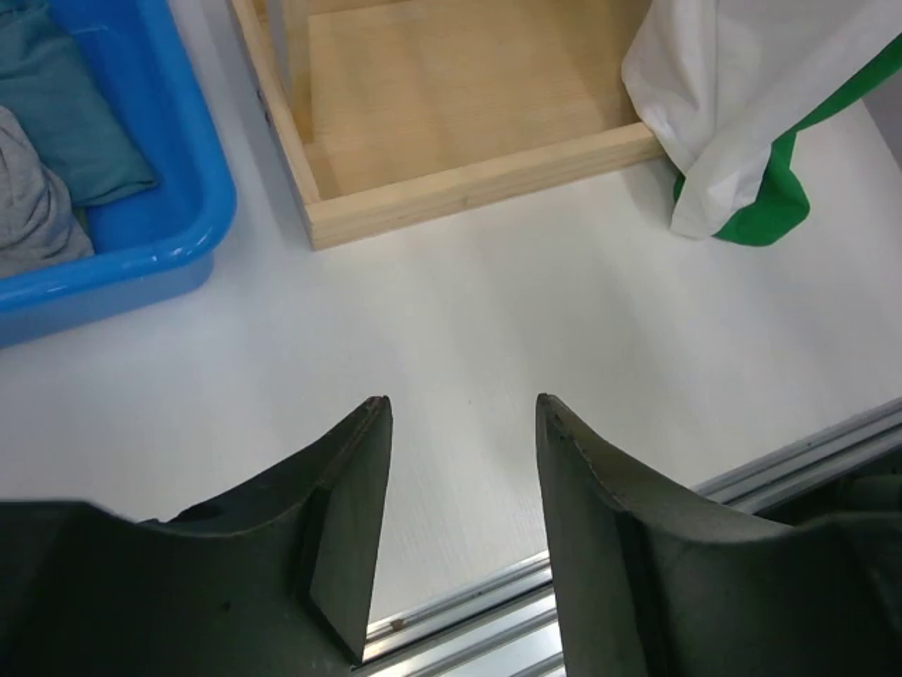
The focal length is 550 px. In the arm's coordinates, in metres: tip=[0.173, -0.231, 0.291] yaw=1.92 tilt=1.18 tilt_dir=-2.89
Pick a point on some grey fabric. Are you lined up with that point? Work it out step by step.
Grey fabric: pixel (42, 233)
Going straight down, the gripper lands at: (378, 474)
Gap right in the image ~ -0.232 m
Gap up in the image ~ 0.147 m
Image right, in the arm's axes = (cos(yaw), sin(yaw)) = (cos(1.92), sin(1.92)) = (-0.342, 0.940)
Image up, in the arm's axes = (-sin(yaw), cos(yaw)) = (-0.940, -0.342)
Move = gap right * image right + gap up * image up = -0.232 * (-0.342, 0.940) + 0.147 * (-0.940, -0.342) = (-0.059, -0.268) m
Target = tip + move = (0.173, -0.231) + (-0.059, -0.268) = (0.114, -0.499) m
Distance to move = sqrt((-0.059)**2 + (-0.268)**2) = 0.274 m
Lined up (within 0.02 m)? 0.274 >= 0.02, so no
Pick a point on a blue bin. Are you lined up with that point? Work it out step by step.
Blue bin: pixel (148, 271)
Going straight down, the gripper lands at: (378, 474)
Gap right in the image ~ -0.137 m
Gap up in the image ~ 0.097 m
Image right, in the arm's axes = (cos(yaw), sin(yaw)) = (cos(1.92), sin(1.92)) = (-0.342, 0.940)
Image up, in the arm's axes = (-sin(yaw), cos(yaw)) = (-0.940, -0.342)
Move = gap right * image right + gap up * image up = -0.137 * (-0.342, 0.940) + 0.097 * (-0.940, -0.342) = (-0.044, -0.162) m
Target = tip + move = (0.173, -0.231) + (-0.044, -0.162) = (0.129, -0.393) m
Distance to move = sqrt((-0.044)**2 + (-0.162)**2) = 0.168 m
Lined up (within 0.02 m)? 0.168 >= 0.02, so no
